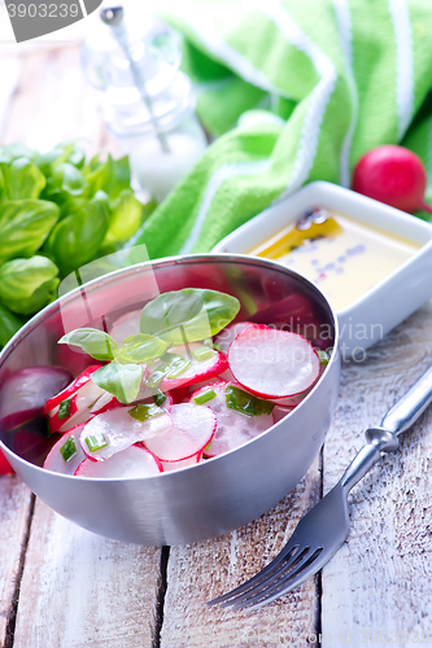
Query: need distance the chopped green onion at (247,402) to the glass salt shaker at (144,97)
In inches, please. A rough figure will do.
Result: The segment joining the chopped green onion at (247,402) and the glass salt shaker at (144,97) has a length of 10 in.
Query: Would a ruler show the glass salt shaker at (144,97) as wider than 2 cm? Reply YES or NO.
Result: YES
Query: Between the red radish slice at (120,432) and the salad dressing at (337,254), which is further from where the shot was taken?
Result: For the salad dressing at (337,254) versus the red radish slice at (120,432), the deeper object is the salad dressing.
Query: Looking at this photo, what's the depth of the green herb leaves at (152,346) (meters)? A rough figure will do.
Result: The z-distance from the camera to the green herb leaves at (152,346) is 0.35 m.
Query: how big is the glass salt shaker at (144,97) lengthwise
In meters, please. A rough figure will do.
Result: The estimated length of the glass salt shaker at (144,97) is 0.10 m.
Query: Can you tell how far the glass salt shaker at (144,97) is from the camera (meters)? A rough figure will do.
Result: The z-distance from the camera to the glass salt shaker at (144,97) is 0.54 m.
